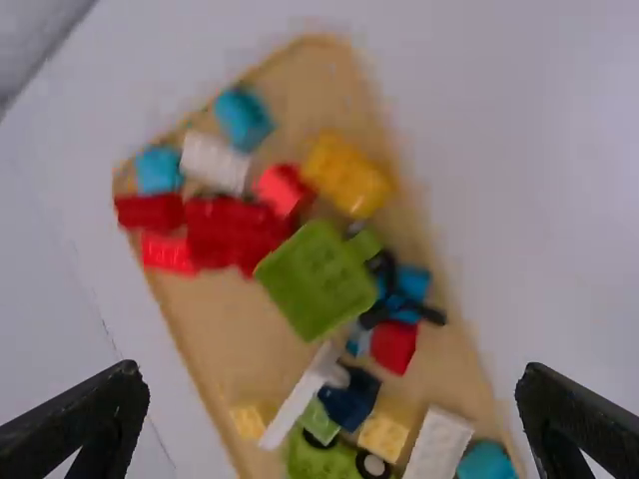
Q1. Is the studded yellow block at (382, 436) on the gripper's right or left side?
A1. Easy: right.

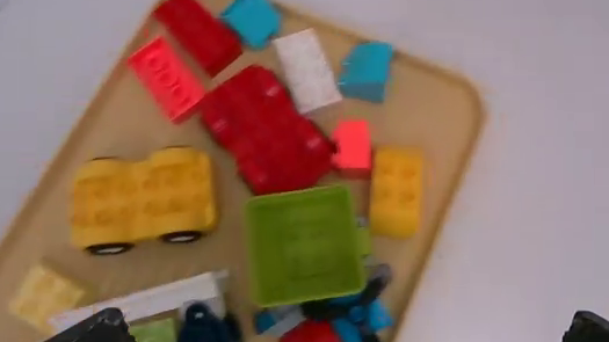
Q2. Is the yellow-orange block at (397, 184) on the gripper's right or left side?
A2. Easy: right.

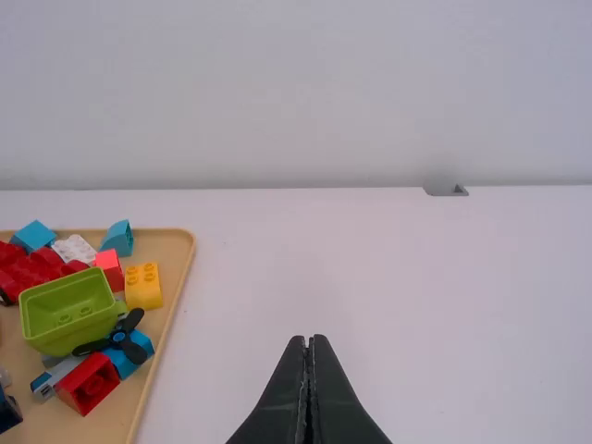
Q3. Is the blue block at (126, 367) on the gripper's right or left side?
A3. Easy: left.

